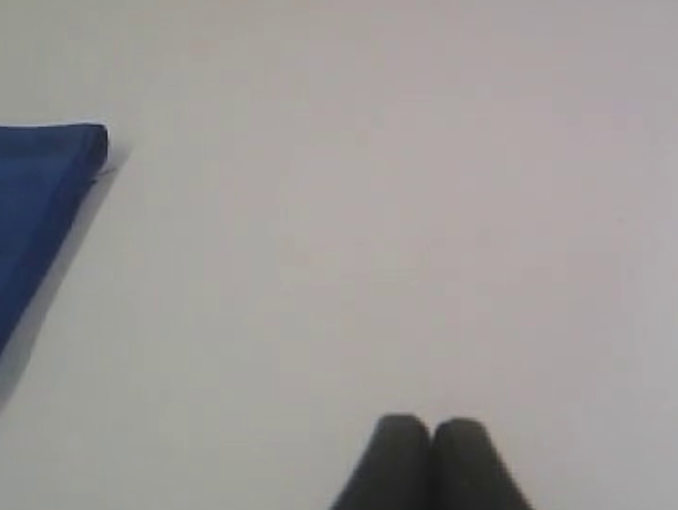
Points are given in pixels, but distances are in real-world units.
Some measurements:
Query: Calculate the distance from point x=206, y=427 to point x=327, y=425.
Result: roughly 4.2 centimeters
Query: Tell me the distance from the viewpoint to point x=276, y=318.
Result: roughly 37.8 centimeters
Query: Which is nearer to the camera, would you say: point x=206, y=427 or point x=252, y=50?
Result: point x=206, y=427
Query: Camera-to-point x=153, y=89 range?
Result: roughly 53.4 centimeters
Query: Which one is more in the foreground, point x=42, y=40 or point x=327, y=425?
Result: point x=327, y=425
